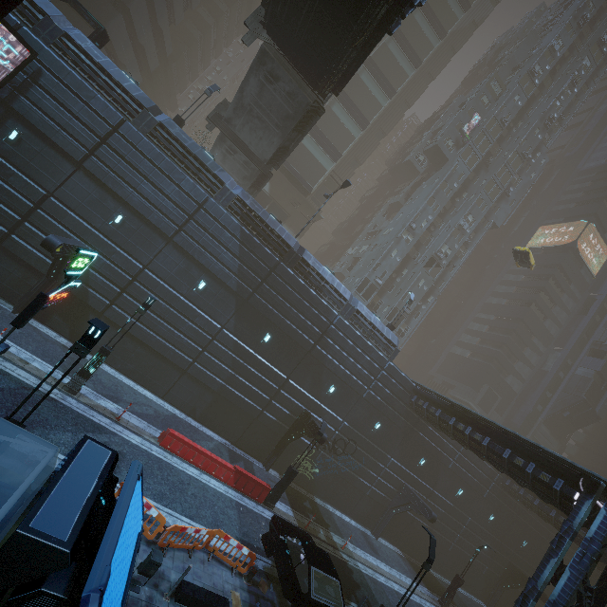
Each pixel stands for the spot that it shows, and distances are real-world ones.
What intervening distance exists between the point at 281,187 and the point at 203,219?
76.4 ft

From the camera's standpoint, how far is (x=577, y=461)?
58.9 meters

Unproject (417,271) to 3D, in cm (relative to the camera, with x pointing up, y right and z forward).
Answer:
(435, 1564, 4153)

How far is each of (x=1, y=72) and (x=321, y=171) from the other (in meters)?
29.8

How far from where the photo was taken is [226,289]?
20250 millimetres

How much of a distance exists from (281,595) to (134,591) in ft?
21.5

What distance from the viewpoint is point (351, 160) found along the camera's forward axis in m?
42.7

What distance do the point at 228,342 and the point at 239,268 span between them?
5023 millimetres

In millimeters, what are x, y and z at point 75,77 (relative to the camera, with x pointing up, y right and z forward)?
(12274, -12377, 16469)

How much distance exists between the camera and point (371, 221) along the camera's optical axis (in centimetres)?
5147

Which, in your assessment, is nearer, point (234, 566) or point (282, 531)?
point (234, 566)

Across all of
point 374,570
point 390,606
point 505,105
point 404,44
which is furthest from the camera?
point 505,105

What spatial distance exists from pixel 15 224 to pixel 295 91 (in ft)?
58.0

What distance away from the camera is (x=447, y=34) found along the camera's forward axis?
4222 centimetres

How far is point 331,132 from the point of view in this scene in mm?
38719

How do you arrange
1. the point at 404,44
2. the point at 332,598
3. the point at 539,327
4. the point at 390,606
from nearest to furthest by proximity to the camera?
the point at 332,598, the point at 390,606, the point at 404,44, the point at 539,327

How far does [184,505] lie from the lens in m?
12.7

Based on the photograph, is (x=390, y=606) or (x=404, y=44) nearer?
(x=390, y=606)

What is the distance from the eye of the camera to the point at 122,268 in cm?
1809

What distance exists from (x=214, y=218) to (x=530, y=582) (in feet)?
80.3

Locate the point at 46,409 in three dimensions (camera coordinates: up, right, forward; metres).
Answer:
(-4.16, -10.08, 11.93)

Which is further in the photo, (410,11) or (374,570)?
(374,570)

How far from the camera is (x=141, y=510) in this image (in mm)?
5480
